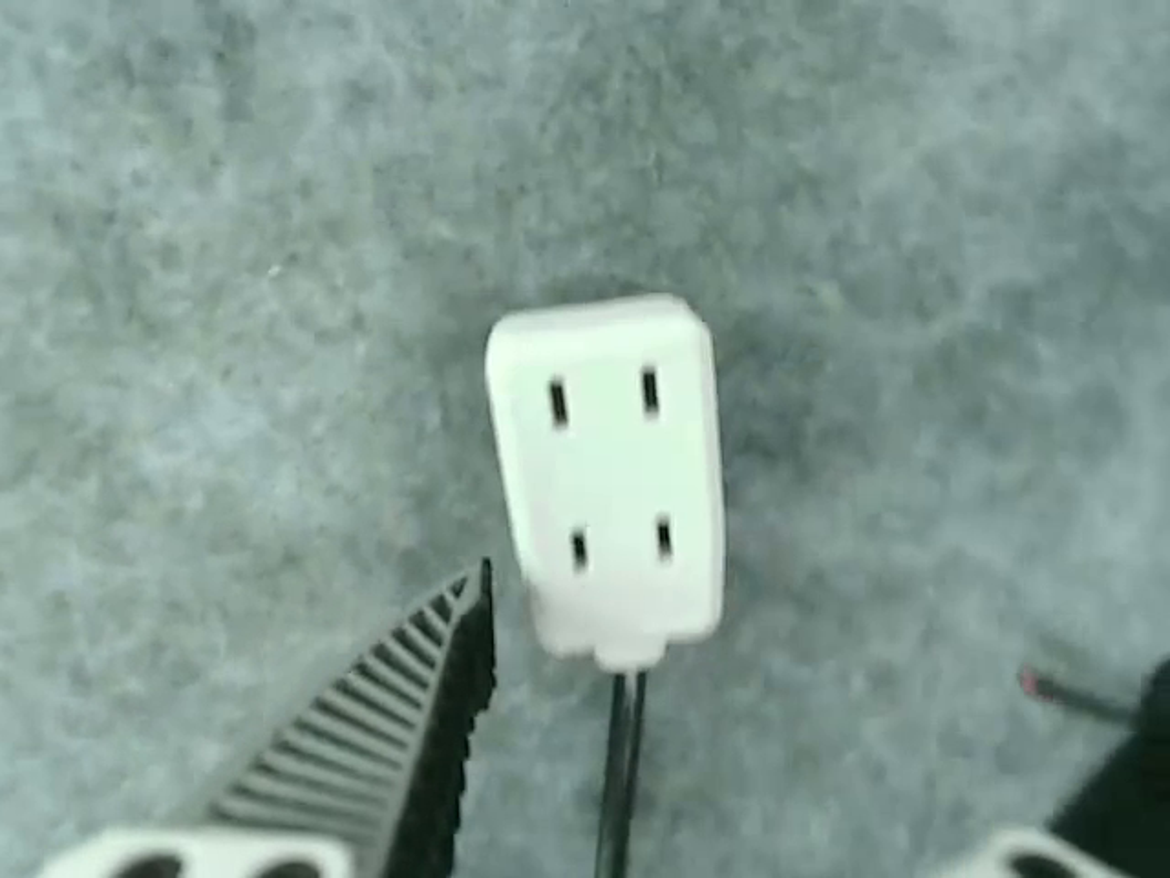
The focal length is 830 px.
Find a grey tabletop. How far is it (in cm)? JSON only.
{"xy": [222, 220], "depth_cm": 10.6}
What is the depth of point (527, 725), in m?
0.130
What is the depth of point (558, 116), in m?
0.106
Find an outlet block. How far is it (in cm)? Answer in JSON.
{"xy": [604, 476], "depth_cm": 10.2}
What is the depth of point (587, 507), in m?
0.104
